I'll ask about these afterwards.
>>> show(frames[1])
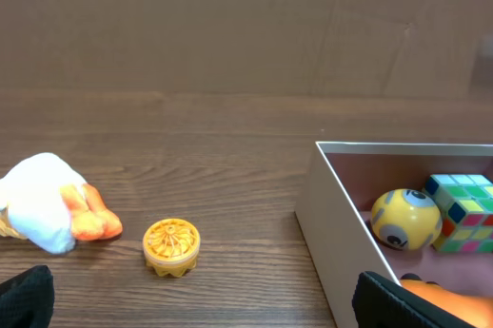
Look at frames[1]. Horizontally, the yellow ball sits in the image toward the right.
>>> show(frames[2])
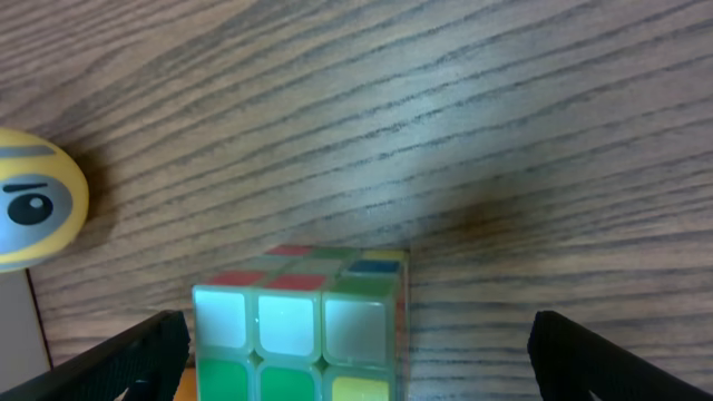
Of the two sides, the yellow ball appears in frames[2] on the left.
